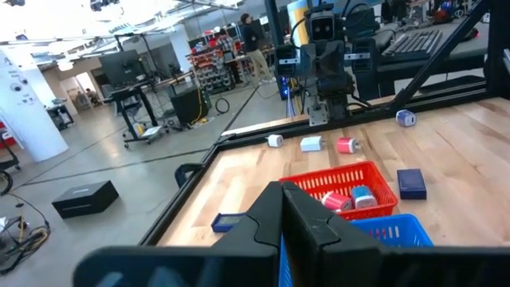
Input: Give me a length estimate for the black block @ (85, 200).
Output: 2.0 ft
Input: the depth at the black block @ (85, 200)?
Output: 8.3 ft
